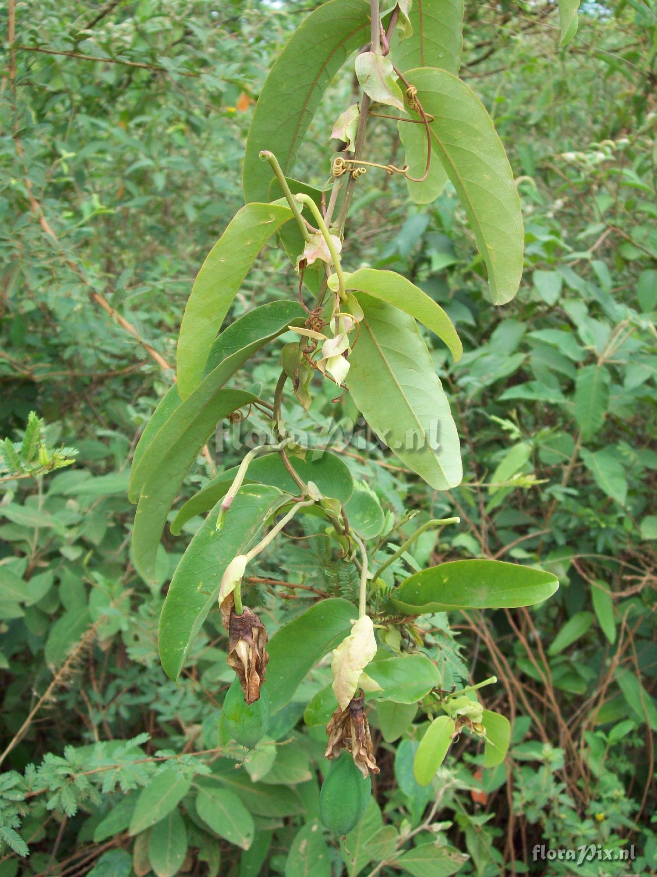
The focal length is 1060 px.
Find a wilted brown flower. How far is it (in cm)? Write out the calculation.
Position in the image: (248, 651)
Edges: (243, 607), (253, 702)
Size in pixels = sqrt((253 - 243)**2 + (702 - 607)**2) = 96 px
Real size ~ 3.9 cm
Depth = focal length * real size / size in pixels = 1060 * 3.9 / 96 = 43.1 cm
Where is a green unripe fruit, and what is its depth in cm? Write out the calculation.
Position in the image: (343, 795)
Edges: (339, 836), (348, 752)
Size in pixels = sqrt((348 - 339)**2 + (836 - 752)**2) = 84 px
Real size ~ 3.7 cm
Depth = focal length * real size / size in pixels = 1060 * 3.7 / 84 = 46.7 cm
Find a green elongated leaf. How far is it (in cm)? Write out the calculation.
Position in the image: (476, 173)
Edges: (438, 70), (517, 291)
Size in pixels = sqrt((517 - 438)**2 + (291 - 70)**2) = 235 px
Real size ~ 11.1 cm
Depth = focal length * real size / size in pixels = 1060 * 11.1 / 235 = 50.1 cm
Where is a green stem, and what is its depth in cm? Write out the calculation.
Position in the image: (326, 237)
Edges: (306, 194), (346, 296)
Size in pixels = sqrt((346 - 306)**2 + (296 - 194)**2) = 110 px
Real size ~ 4.6 cm
Depth = focal length * real size / size in pixels = 1060 * 4.6 / 110 = 44.3 cm
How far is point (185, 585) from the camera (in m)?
0.463
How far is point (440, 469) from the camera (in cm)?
48.0
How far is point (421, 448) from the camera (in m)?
0.484
